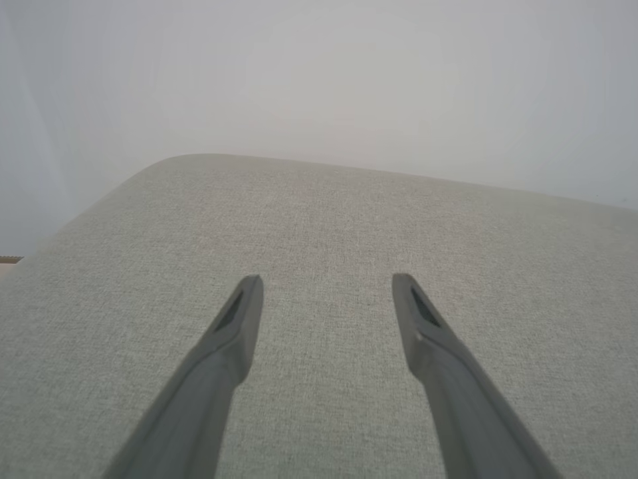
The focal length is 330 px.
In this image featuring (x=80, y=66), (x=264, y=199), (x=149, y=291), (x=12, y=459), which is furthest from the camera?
(x=80, y=66)

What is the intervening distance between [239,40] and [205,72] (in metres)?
0.088

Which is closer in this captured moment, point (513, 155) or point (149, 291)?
point (149, 291)

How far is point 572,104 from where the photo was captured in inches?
22.50

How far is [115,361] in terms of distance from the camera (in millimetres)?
210

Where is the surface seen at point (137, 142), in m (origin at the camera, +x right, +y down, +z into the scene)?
(-0.385, -0.205, 0.695)

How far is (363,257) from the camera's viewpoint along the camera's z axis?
11.50 inches

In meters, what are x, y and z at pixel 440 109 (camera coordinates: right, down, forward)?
(0.228, -0.244, 0.598)

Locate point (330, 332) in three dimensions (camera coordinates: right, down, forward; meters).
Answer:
(0.008, 0.066, 0.233)

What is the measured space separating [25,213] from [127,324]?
2.268 ft

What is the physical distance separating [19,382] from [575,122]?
83.7cm

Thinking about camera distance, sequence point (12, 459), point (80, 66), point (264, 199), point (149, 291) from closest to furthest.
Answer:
point (12, 459)
point (149, 291)
point (264, 199)
point (80, 66)

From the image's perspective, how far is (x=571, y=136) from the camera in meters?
0.604

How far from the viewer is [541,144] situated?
2.031 feet

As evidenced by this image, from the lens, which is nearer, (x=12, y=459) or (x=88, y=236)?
(x=12, y=459)

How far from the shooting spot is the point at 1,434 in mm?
175

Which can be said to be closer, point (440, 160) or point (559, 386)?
point (559, 386)

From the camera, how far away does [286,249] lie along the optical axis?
300mm

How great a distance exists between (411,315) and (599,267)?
0.328m

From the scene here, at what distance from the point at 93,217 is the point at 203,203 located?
0.112m

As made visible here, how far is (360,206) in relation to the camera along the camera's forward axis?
0.367 metres

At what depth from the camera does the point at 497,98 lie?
57.7 cm

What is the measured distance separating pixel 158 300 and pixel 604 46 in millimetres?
767
